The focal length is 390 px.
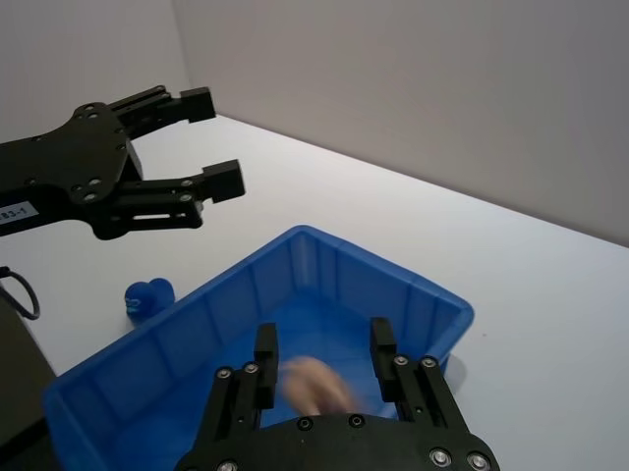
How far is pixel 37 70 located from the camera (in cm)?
65.4

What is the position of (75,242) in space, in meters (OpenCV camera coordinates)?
(-0.303, 0.009, 0.491)

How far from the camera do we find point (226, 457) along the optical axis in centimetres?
10.0

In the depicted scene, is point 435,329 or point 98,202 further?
point 435,329

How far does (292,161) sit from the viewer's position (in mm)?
636

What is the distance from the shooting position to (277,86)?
0.691m

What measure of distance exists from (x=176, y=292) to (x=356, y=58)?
406 mm

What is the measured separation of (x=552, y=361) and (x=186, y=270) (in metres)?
0.370

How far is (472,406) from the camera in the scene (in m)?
0.291

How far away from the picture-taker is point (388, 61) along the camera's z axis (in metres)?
0.523

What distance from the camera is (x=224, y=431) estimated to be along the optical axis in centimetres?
12.3

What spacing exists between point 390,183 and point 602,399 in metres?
0.352

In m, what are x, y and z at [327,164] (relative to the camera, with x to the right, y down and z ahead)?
(0.024, -0.114, 0.617)

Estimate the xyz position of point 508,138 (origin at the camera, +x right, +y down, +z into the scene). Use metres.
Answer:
(0.237, -0.118, 0.465)

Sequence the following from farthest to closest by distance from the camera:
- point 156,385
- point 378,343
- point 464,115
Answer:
point 464,115 > point 156,385 > point 378,343

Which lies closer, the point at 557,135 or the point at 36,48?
the point at 557,135

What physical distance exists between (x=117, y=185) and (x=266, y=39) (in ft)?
1.856

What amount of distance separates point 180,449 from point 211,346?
80mm

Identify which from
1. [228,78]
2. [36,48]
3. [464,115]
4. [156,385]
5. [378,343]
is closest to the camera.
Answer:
[378,343]

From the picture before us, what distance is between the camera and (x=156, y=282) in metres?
0.378

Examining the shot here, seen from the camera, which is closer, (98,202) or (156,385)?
(98,202)

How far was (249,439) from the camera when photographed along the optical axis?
4.16 inches

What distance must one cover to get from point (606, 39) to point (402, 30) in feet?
0.725
